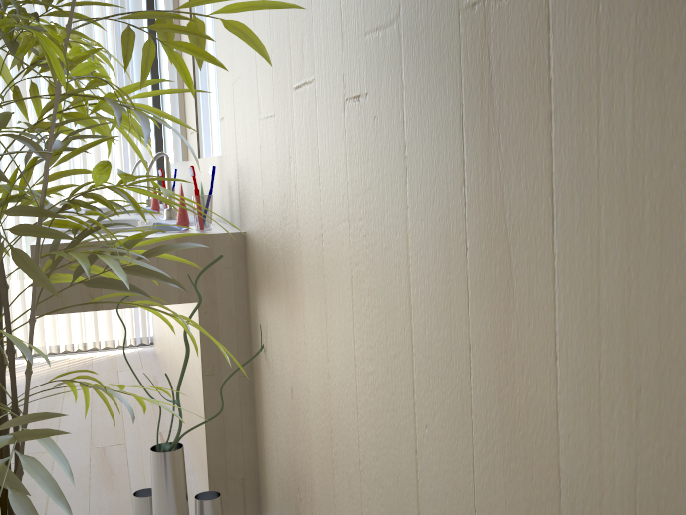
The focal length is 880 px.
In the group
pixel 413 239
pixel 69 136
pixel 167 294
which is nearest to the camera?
pixel 413 239

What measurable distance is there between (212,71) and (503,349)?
6.91ft

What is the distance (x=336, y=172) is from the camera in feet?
4.60

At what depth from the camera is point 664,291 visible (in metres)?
0.60

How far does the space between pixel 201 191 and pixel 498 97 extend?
1.85 meters

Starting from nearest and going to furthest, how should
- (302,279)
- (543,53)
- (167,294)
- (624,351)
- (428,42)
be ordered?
(624,351) < (543,53) < (428,42) < (302,279) < (167,294)

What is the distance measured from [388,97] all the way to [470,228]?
0.29 m

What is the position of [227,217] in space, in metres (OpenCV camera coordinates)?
(-0.34, -0.12, 2.64)

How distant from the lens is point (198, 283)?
2.31 meters

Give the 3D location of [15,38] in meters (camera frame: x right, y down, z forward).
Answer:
(-0.43, -0.29, 1.17)

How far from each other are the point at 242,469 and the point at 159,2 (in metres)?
2.88

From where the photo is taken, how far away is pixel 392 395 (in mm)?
1199

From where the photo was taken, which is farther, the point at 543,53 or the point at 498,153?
the point at 498,153

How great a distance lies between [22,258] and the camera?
39.1 inches

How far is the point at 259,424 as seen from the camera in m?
2.32

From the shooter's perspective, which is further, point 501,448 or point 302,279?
point 302,279

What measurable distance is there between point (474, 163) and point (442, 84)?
0.38 feet

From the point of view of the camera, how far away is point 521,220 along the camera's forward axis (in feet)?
2.61

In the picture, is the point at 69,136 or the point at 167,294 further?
the point at 167,294

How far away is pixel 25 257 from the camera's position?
993 mm

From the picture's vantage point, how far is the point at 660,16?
1.89ft

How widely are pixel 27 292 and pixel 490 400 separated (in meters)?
4.08

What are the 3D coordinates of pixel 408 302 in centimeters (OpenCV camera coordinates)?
(8, 6, 111)
